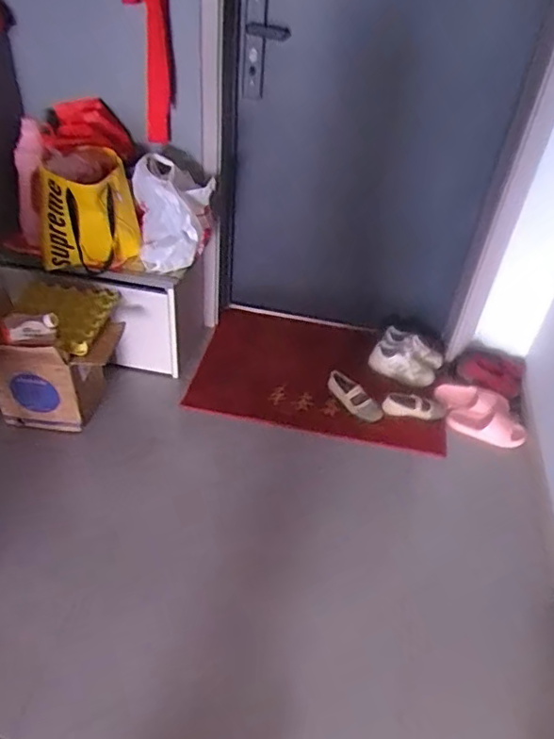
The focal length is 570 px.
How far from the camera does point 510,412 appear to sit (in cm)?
201.4

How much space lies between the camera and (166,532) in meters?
1.83

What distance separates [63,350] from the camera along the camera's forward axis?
156.7 centimetres

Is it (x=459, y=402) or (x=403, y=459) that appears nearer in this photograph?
(x=403, y=459)

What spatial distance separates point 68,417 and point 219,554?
25.03 inches

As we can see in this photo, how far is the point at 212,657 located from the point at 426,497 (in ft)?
2.66

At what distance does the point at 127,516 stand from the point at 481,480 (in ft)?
3.87

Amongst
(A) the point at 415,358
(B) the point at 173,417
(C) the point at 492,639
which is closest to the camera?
(C) the point at 492,639

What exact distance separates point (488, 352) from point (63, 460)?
1.59 meters

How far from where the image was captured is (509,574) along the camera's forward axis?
1.82 metres

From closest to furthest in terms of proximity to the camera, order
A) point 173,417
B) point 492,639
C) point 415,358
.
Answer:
point 492,639 < point 173,417 < point 415,358

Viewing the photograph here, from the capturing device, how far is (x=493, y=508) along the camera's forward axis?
6.227ft

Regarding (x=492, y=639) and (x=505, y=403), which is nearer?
(x=492, y=639)

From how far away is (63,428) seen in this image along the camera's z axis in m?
1.79

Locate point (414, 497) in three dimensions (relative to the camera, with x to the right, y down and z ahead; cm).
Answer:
(44.1, 41.1, 185.0)

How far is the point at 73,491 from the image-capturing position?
1.88 metres

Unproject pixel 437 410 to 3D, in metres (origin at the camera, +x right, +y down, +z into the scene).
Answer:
(0.571, 0.146, 2.043)

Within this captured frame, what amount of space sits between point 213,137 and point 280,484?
162.1 centimetres

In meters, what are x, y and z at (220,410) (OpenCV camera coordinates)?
(-0.194, 0.142, 1.987)

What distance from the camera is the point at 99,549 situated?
1.79 meters

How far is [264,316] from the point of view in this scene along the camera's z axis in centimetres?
242.6

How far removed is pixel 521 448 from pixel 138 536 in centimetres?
130.7
